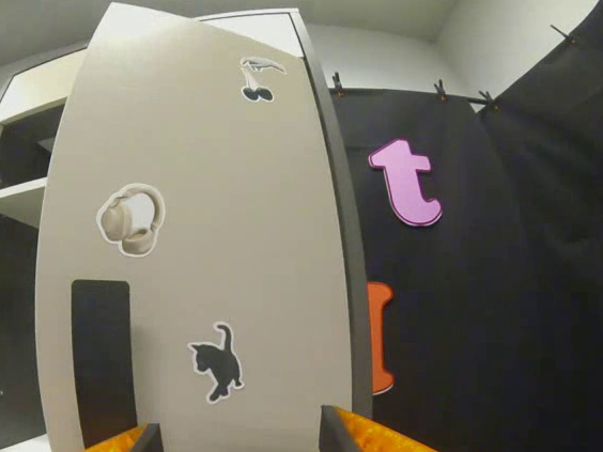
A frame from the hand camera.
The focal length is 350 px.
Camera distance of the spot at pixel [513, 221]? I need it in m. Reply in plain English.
From the viewpoint of this photo, the spot at pixel [513, 221] is 0.876 m away.
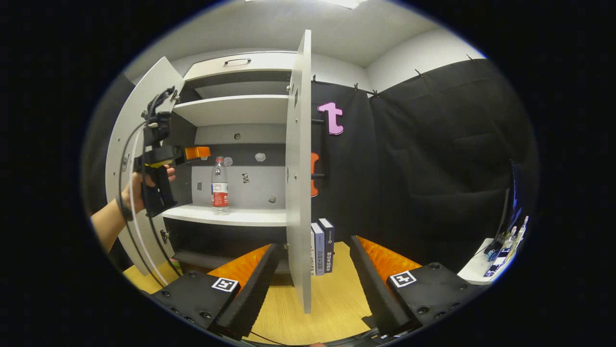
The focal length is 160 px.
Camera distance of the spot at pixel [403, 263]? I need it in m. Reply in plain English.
From the viewpoint of this photo, the spot at pixel [403, 263] is 0.081 m away.
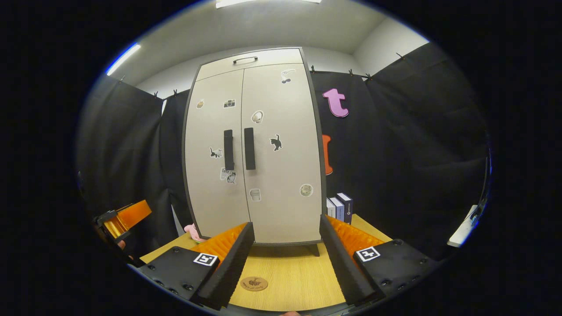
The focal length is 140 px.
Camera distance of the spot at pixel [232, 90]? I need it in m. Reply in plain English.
From the viewpoint of this photo, the spot at pixel [232, 90] is 0.473 m away.
